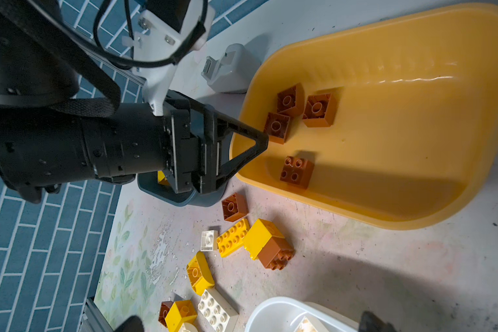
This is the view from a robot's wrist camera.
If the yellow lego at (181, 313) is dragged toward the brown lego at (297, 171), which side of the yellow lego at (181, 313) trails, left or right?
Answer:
Left.
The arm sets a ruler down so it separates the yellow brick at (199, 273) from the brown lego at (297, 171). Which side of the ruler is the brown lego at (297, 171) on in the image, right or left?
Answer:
Right.
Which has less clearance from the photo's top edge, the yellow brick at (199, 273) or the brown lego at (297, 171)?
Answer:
The brown lego.
